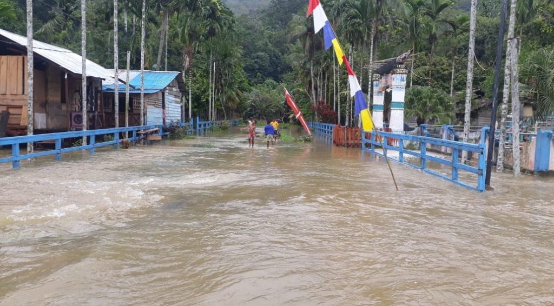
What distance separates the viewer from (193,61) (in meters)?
47.3

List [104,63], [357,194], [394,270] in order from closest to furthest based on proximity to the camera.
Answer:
1. [394,270]
2. [357,194]
3. [104,63]

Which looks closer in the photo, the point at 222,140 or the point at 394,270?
the point at 394,270

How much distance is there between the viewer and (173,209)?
700cm

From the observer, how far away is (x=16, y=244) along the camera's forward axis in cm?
502

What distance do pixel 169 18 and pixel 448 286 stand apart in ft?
153

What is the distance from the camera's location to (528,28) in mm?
32656

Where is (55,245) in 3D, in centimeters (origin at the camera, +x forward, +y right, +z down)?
(502, -255, 106)

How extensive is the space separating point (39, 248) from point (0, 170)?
23.9ft

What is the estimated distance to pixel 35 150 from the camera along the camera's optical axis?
1731cm

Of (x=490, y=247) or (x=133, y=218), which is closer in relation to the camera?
(x=490, y=247)

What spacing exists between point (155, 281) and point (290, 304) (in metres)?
1.32

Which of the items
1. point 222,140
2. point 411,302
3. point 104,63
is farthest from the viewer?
point 104,63

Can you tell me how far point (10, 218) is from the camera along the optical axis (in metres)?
6.09

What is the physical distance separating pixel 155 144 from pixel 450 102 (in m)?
18.6

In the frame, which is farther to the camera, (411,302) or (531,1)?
(531,1)

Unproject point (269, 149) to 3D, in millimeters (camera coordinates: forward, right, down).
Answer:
(19750, -332, -160)

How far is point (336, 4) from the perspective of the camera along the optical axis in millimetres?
32906

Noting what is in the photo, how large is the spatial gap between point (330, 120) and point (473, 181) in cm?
2756

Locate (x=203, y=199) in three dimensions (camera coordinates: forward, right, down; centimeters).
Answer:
(786, -133, 84)

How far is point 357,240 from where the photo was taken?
18.0 ft

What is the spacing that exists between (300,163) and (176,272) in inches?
399

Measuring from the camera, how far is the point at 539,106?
12891mm
